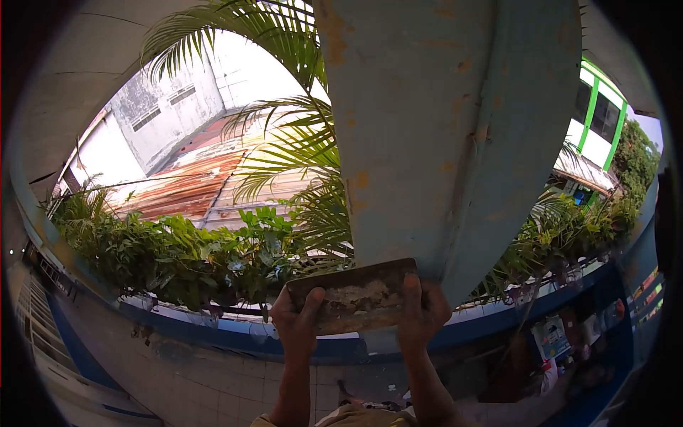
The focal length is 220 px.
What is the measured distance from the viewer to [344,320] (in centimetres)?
31.9

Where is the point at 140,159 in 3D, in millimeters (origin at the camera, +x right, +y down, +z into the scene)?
(-6329, -2020, 4603)

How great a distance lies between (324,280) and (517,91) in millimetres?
328

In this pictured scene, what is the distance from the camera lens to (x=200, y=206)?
138.05 inches

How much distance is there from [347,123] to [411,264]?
215mm

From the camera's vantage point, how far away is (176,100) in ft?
16.455

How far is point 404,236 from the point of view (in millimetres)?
251

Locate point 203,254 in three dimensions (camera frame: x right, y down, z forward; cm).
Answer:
(-70.3, 16.4, 97.5)

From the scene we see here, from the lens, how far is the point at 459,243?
25.4cm

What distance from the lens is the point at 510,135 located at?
0.144 m

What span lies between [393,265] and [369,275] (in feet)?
0.122

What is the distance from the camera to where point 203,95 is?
243.23 inches

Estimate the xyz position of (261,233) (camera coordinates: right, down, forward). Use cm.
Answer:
(-39.0, 5.8, 106.2)

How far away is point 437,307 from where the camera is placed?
26.4 cm

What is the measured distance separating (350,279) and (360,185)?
16.1cm

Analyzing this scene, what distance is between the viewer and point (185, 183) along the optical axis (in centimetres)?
435.2
